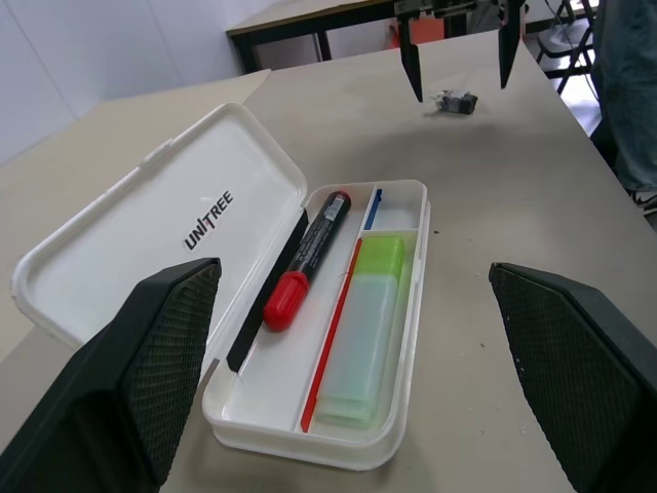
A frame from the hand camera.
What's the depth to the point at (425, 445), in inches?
About 6.3 in.
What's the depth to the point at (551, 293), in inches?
About 3.0 in.
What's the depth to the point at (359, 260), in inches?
About 9.5 in.
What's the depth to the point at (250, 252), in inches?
About 9.8 in.
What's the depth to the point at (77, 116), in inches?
About 32.4 in.
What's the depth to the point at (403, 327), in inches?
About 8.0 in.
